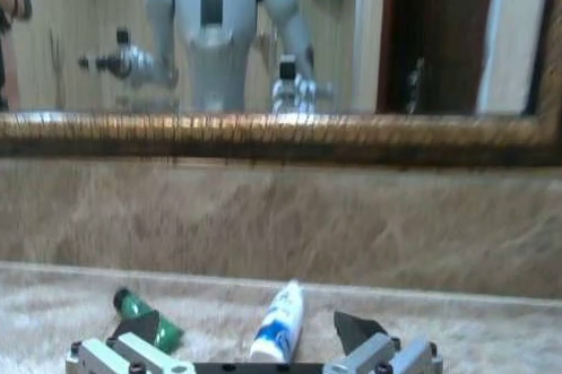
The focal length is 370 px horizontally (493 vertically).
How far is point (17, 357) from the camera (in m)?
0.398
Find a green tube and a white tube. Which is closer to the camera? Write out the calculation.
Green tube: at (123, 299), depth ≈ 44.5 cm
White tube: at (276, 339), depth ≈ 35.3 cm
Compare the depths: 35.3 < 44.5
Closer: white tube
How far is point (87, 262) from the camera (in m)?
0.563
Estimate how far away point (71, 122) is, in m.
0.537
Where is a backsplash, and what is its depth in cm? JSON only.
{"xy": [475, 234], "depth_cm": 46.6}
